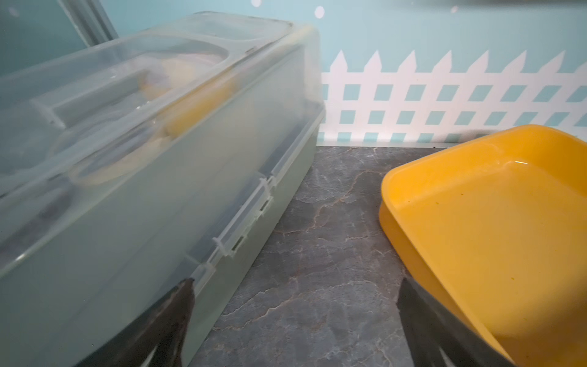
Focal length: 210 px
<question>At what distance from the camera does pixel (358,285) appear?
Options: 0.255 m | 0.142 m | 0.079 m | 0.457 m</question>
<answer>0.255 m</answer>
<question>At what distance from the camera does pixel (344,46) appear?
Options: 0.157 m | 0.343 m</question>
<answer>0.343 m</answer>
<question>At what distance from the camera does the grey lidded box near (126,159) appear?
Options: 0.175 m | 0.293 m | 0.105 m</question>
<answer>0.105 m</answer>
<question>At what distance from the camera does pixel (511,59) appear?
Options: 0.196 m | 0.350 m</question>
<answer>0.350 m</answer>
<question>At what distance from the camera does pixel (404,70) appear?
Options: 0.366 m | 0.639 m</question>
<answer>0.366 m</answer>
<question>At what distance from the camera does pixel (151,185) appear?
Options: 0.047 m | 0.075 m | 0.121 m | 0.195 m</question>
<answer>0.121 m</answer>
